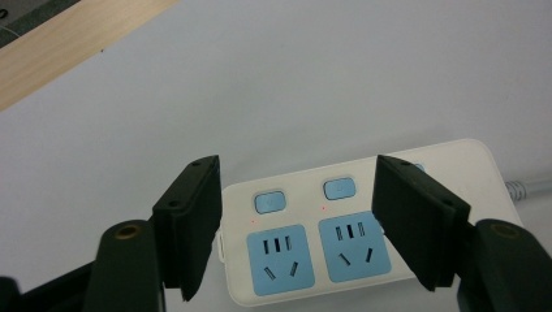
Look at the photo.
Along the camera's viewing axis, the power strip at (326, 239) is 6.3 in out.
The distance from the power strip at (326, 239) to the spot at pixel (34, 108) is 10.4 in.
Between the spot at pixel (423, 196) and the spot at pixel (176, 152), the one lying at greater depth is the spot at pixel (176, 152).
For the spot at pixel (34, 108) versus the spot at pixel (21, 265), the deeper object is the spot at pixel (34, 108).
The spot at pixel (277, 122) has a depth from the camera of 8.5 in.
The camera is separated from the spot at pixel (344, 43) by 9.0 in.
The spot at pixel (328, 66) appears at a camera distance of 8.9 in.
